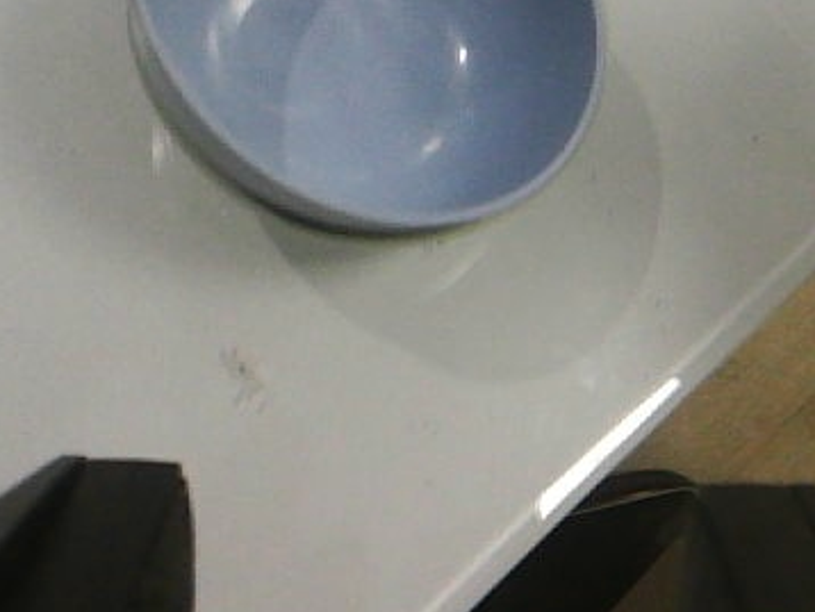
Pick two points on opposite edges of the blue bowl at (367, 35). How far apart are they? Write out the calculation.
Real span: about 13.2 cm
Opposite edges: (130, 14), (597, 14)
Apparent span = 597 - 130 = 467 px
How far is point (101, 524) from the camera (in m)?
0.100
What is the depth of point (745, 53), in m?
0.399
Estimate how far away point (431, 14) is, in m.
0.361
